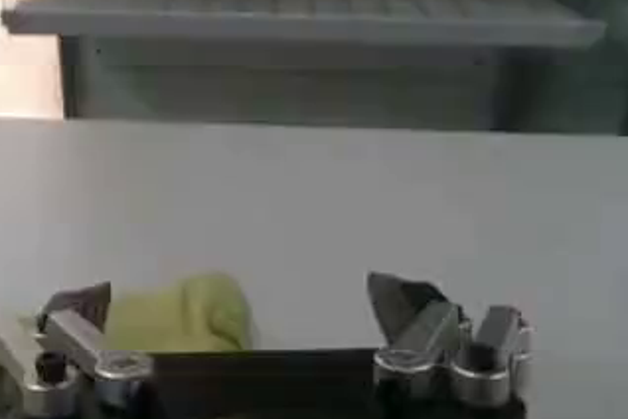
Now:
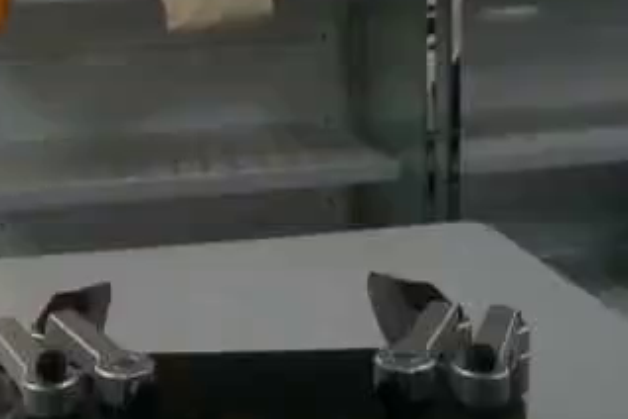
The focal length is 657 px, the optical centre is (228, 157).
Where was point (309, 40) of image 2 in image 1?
out of view
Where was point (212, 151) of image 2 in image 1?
out of view
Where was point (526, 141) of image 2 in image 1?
out of view
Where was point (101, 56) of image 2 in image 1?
out of view
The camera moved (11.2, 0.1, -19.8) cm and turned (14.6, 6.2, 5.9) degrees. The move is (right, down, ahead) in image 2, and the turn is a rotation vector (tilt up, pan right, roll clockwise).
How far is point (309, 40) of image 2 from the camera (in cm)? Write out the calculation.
Same point in image 1: out of view, so can't triangulate
Estimated depth ≈ 154.1 cm
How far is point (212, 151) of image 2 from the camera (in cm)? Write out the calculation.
Same point in image 1: out of view, so can't triangulate
Estimated depth ≈ 136.8 cm
